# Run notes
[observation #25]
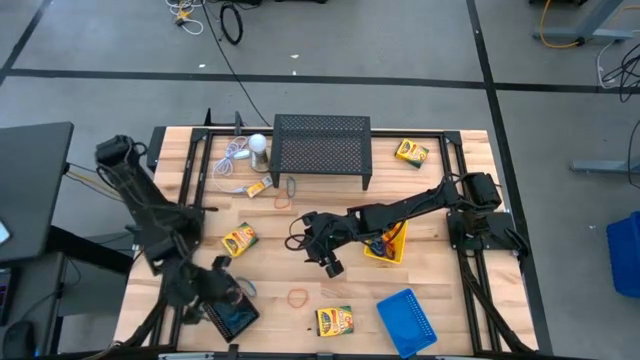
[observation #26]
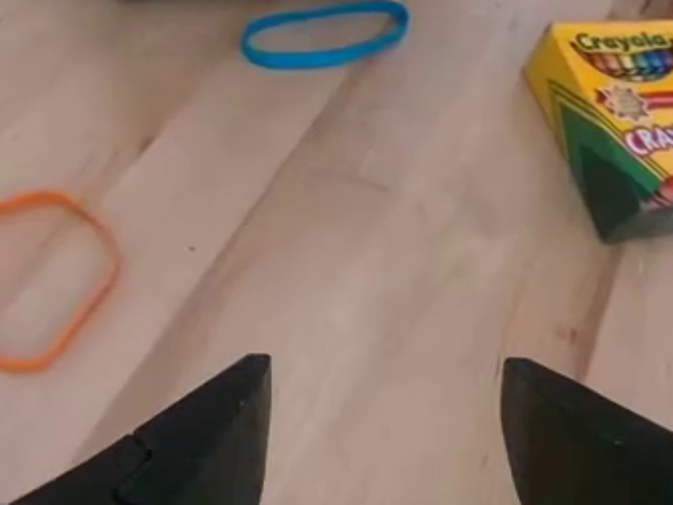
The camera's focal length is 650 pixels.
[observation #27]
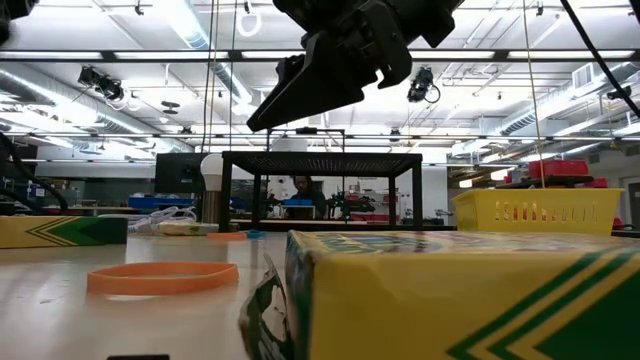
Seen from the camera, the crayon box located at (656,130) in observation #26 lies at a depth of 266 mm.
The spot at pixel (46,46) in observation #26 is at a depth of 259 mm.
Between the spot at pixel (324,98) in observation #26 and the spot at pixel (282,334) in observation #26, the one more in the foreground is the spot at pixel (282,334) in observation #26.
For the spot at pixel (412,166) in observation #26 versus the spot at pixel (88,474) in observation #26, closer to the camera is the spot at pixel (88,474) in observation #26.
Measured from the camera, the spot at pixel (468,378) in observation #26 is 228 mm away.
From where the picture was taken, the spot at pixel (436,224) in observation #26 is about 255 mm away.
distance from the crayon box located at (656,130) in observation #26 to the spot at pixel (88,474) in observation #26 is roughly 265 mm
